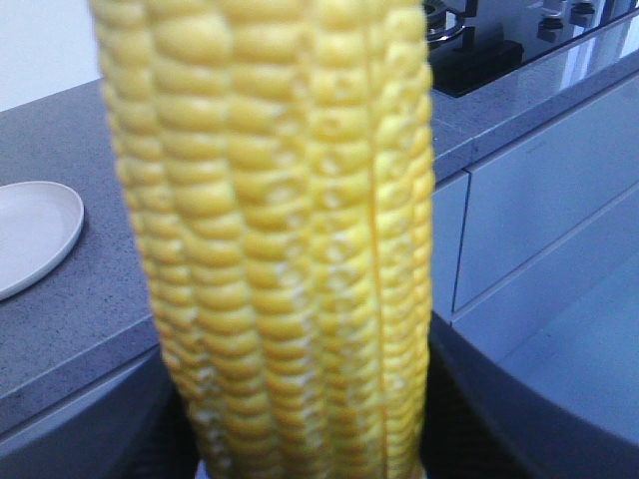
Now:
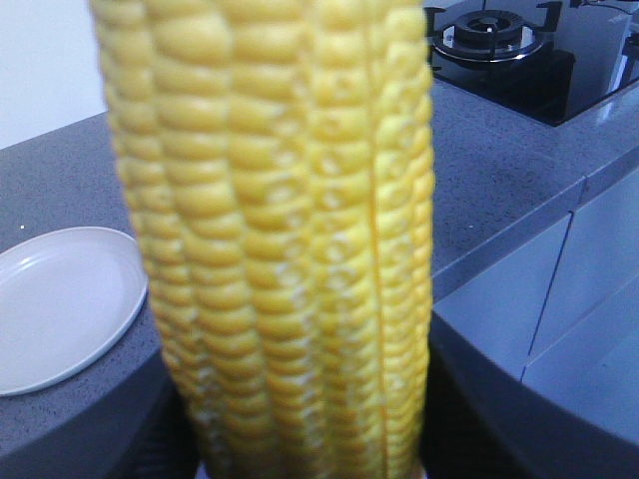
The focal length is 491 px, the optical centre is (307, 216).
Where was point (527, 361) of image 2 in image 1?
[453, 317]
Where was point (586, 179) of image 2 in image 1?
[473, 139]
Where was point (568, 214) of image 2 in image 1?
[465, 173]
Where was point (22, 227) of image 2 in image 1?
out of view
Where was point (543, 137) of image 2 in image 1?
[445, 106]
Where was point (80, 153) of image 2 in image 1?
[38, 126]
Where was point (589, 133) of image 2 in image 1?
[485, 101]
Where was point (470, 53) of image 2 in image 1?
hidden
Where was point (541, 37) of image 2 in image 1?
[463, 21]
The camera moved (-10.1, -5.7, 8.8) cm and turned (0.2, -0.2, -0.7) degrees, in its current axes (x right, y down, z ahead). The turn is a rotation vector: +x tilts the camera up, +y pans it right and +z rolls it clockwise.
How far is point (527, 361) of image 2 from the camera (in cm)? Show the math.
Match in image 1: (453, 317)
Lens distortion: small
Corrected for the turn = (453, 317) rotated by (-0.2, 0.2, 0.7) degrees = (454, 321)
Shift in x = 454 − 527 = -73 px
Pixels from centre = 454 − 307 = 147 px
Depth = (focal length × move right − pixels from centre × move ahead) / shift = (491 × (-10.1) − 147 × 8.8) / (-73) = (-4959.1 − 1293.6) / (-73) = -6252.7 / (-73) = 85.7 cm
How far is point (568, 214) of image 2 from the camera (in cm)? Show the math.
Match in image 1: (465, 173)
Lens distortion: small
Corrected for the turn = (465, 173) rotated by (-0.2, 0.2, 0.7) degrees = (467, 177)
Shift in x = 467 − 568 = -101 px
Pixels from centre = 467 − 307 = 160 px
Depth = (focal length × move right − pixels from centre × move ahead) / shift = (491 × (-10.1) − 160 × 8.8) / (-101) = (-4959.1 − 1408) / (-101) = -6367.1 / (-101) = 63.0 cm
